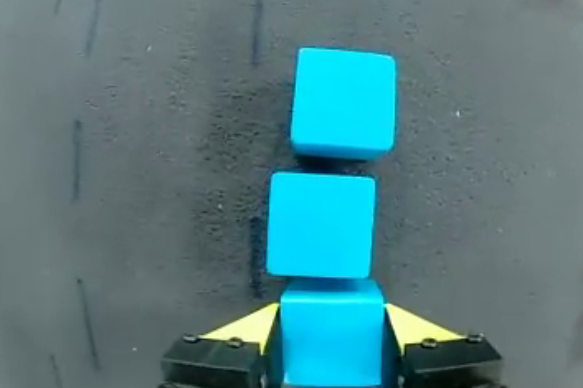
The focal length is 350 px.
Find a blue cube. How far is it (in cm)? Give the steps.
Pixel: (342, 88)
Edge pixels: (340, 156), (349, 51)
Size in the image = √((349 − 340)² + (156 − 51)²) = 105 px
Actual size ≈ 3.2 cm
Depth = focal length × actual size ÷ size in the image = 350 × 3.2 ÷ 105 = 10.7 cm
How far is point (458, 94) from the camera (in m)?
0.133
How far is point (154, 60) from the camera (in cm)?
12.8
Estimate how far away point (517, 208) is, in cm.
13.1
